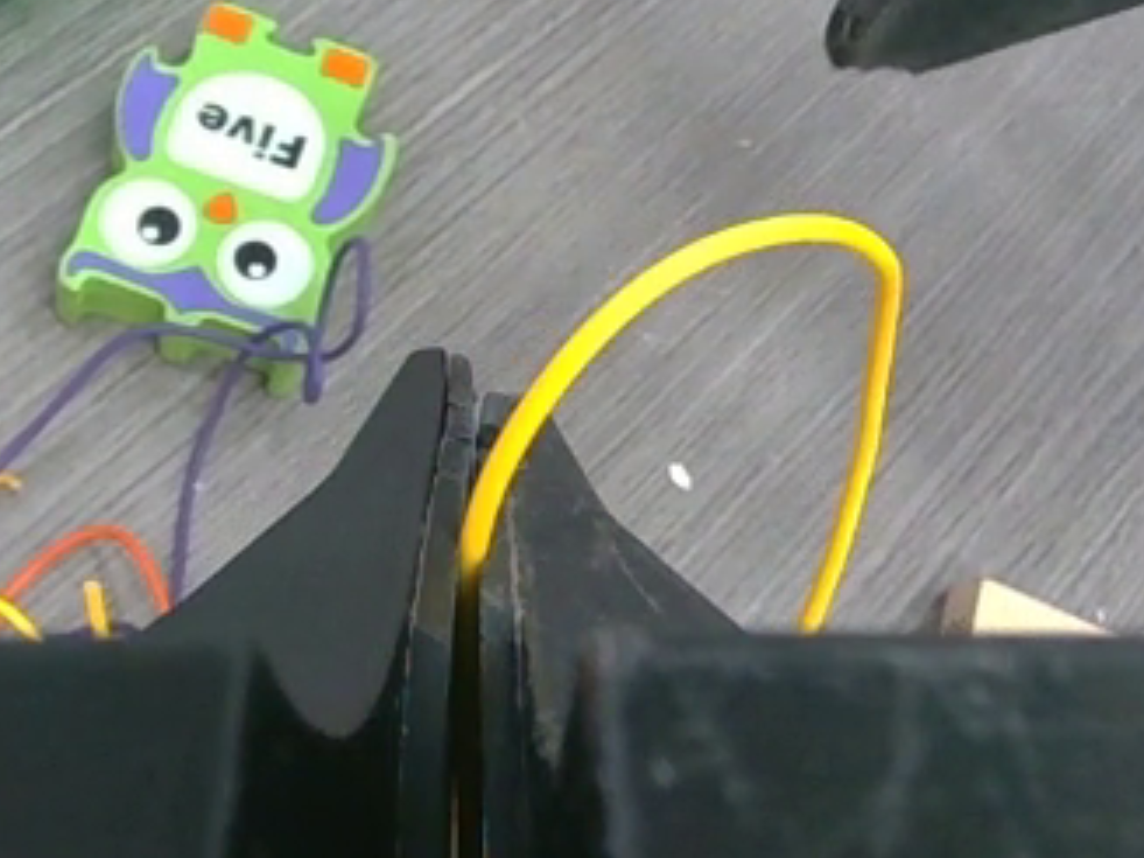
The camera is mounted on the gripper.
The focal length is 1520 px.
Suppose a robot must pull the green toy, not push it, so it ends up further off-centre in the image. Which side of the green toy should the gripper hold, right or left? left
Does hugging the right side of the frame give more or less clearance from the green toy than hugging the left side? more
